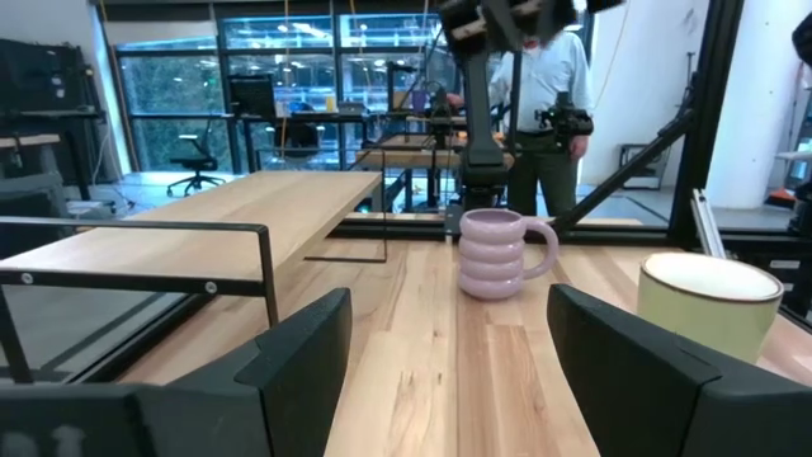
[request] Would cropping away the right half of this picture keep the cream mug at 708,297 in view?
A. yes B. no
[reply] B.
[request] Towing the lavender mug at 495,273 and the cream mug at 708,297 away from the lens together, is the lavender mug at 495,273 the trailing one?
A. yes B. no
[reply] B.
[request] In the camera view, does sliding the cream mug at 708,297 toward the lavender mug at 495,273 mean moving it right or left?
A. right B. left
[reply] B.
